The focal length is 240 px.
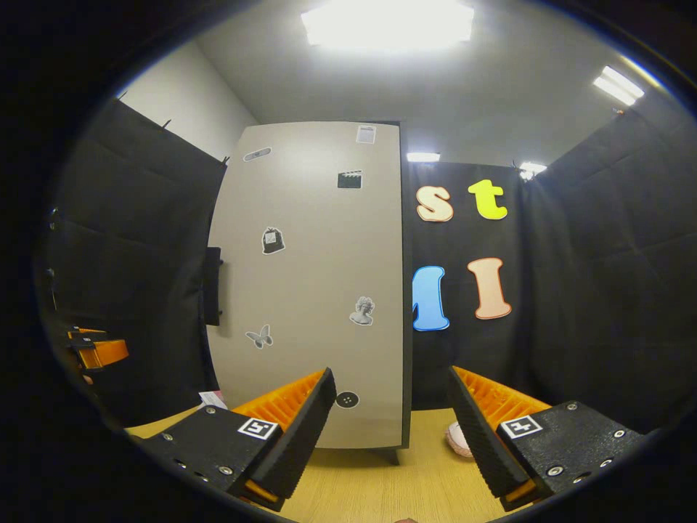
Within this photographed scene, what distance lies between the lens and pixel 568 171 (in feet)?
1.99

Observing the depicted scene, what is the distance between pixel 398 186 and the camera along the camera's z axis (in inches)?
15.52

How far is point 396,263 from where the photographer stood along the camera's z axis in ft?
1.22

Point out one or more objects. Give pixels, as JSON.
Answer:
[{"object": "light wood-grain tabletop", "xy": [375, 487]}]

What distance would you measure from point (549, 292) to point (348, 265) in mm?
871

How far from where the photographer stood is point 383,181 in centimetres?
39.5

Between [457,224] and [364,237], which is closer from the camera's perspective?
[364,237]

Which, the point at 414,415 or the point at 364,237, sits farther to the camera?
the point at 414,415

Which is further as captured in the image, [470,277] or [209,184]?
[209,184]

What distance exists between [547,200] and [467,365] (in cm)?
93.9

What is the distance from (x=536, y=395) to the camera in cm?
56.8

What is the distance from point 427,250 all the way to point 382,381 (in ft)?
2.50

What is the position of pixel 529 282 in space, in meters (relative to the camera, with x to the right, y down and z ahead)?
(0.790, 0.106, 0.796)

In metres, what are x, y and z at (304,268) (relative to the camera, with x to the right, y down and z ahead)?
(-0.071, 0.012, 0.368)

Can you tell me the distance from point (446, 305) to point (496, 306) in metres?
0.23

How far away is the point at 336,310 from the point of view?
0.36 m

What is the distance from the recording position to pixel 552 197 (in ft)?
2.37

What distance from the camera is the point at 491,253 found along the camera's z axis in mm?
897
